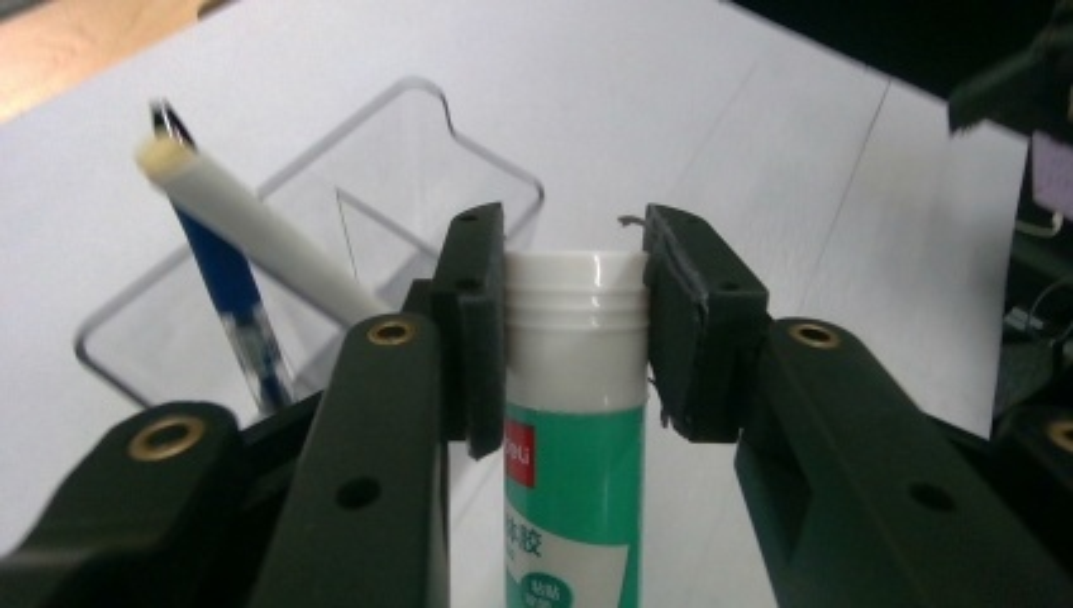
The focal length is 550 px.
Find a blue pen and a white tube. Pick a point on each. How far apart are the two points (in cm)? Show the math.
Blue pen: pixel (221, 262), depth ≈ 14.3 cm
White tube: pixel (203, 188), depth ≈ 12.4 cm
Difference across the image ≈ 1.7 cm
Depth difference = 14.3 − 12.4 = 1.9 cm
Distance = √(difference across the image² + depth difference²) = √(1.7² + 1.9²) = 2.5 cm
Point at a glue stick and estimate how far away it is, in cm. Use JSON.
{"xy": [575, 292], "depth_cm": 9.8}
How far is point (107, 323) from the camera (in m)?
0.233
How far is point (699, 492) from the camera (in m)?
0.236
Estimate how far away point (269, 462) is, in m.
0.073
